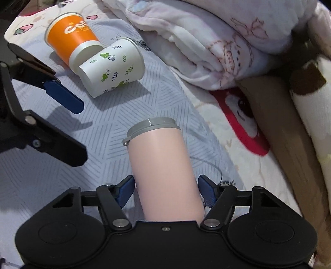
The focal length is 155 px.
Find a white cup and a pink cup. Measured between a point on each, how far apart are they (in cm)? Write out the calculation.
White cup: pixel (113, 66), depth: about 17.3 cm
Pink cup: pixel (163, 171), depth: about 11.8 cm
Offset across the image: about 13.7 cm
Depth offset = 17.3 - 11.8 = 5.5 cm
Distance = sqrt(offset across the image^2 + depth offset^2) = sqrt(13.7^2 + 5.5^2) = 14.8 cm
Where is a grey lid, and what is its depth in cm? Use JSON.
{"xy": [153, 124], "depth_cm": 13.2}
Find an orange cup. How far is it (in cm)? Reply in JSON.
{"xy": [70, 39], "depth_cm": 15.7}
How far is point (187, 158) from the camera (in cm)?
13.5
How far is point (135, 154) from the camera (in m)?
0.131
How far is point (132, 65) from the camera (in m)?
0.188
